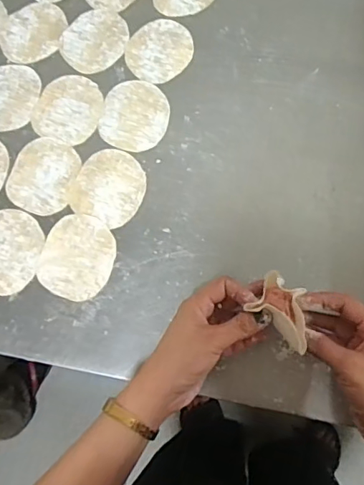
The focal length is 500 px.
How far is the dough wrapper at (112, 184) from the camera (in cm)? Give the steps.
Opposite edges: (125, 152), (95, 218)
Physical span ≈ 7.9 cm
Apparent span = √((125 − 95)² + (218 − 152)²) = 72 px
Depth = focal length × physical span / apparent span = 500 × 7.9 / 72 = 54.9 cm
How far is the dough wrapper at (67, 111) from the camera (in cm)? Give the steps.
Opposite edges: (80, 75), (59, 141)
Physical span ≈ 7.9 cm
Apparent span = √((80 − 59)² + (141 − 75)²) = 69 px
Depth = focal length × physical span / apparent span = 500 × 7.9 / 69 = 57.2 cm
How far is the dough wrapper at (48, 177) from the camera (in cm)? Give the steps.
Opposite edges: (55, 140), (29, 213)
Physical span ≈ 8.5 cm
Apparent span = √((55 − 29)² + (213 − 140)²) = 77 px
Depth = focal length × physical span / apparent span = 500 × 8.5 / 77 = 55.2 cm
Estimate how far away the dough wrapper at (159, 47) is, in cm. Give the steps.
Opposite edges: (124, 51), (194, 51)
Physical span ≈ 8.2 cm
Apparent span = 194 − 124 = 70 px
Depth = focal length × physical span / apparent span = 500 × 8.2 / 70 = 58.6 cm
